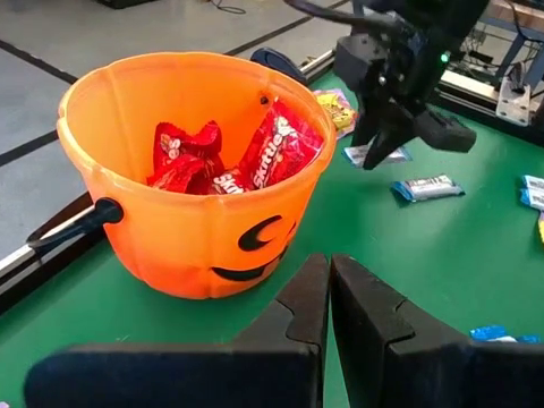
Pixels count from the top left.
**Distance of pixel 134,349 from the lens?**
3.6 centimetres

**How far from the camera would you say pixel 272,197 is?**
20.1 centimetres

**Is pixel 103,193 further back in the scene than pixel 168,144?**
No

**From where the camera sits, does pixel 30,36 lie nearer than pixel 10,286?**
No

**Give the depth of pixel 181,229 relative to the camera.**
20.4 centimetres

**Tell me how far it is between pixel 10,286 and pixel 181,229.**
16.1 centimetres

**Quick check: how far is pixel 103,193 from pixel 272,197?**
9.1 centimetres

